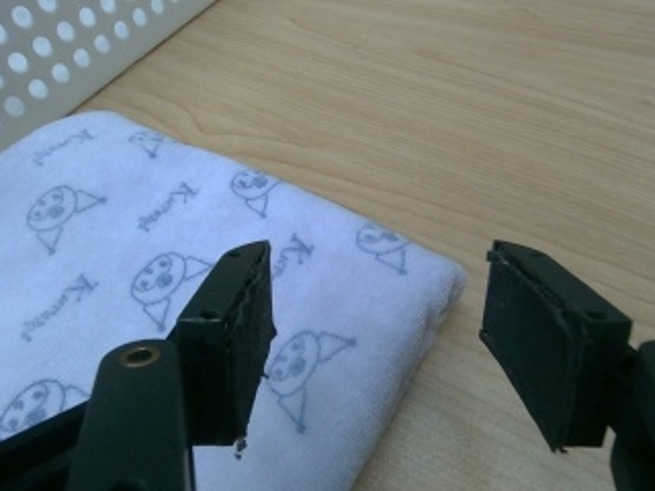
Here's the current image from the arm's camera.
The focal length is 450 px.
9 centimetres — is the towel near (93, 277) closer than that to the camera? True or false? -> False.
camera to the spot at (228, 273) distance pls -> About 8.5 centimetres.
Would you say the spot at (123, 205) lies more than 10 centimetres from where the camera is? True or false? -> True.
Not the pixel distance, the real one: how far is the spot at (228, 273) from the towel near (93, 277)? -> About 9.3 centimetres.
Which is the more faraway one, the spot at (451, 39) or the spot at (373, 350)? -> The spot at (451, 39).
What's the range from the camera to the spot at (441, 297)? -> About 12.9 centimetres.
